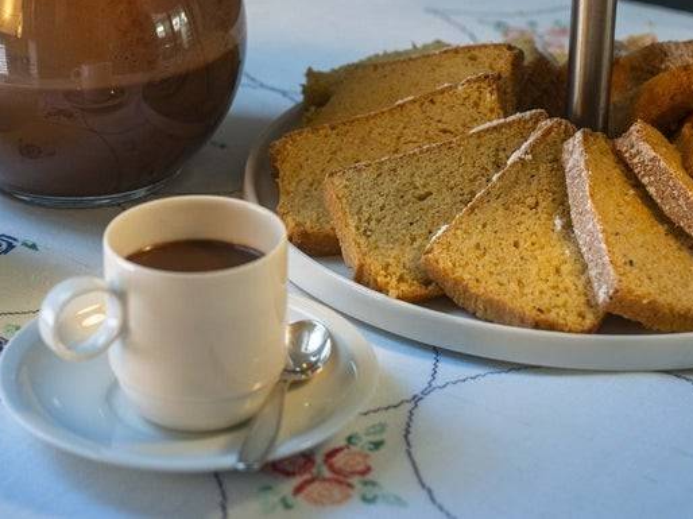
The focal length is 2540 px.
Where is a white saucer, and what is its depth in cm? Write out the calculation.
Pixel: (151, 448)
Edge pixels: (7, 409), (372, 387)
Apparent size = √((372 - 7)² + (409 - 387)²) = 366 px
Real size ≈ 12.0 cm
Depth = focal length × real size / apparent size = 2540 × 12.0 / 366 = 83.3 cm
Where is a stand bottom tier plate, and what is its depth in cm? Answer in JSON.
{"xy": [573, 345], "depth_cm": 87.7}
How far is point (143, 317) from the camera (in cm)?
80.8
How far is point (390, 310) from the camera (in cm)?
90.0
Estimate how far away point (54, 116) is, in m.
0.95
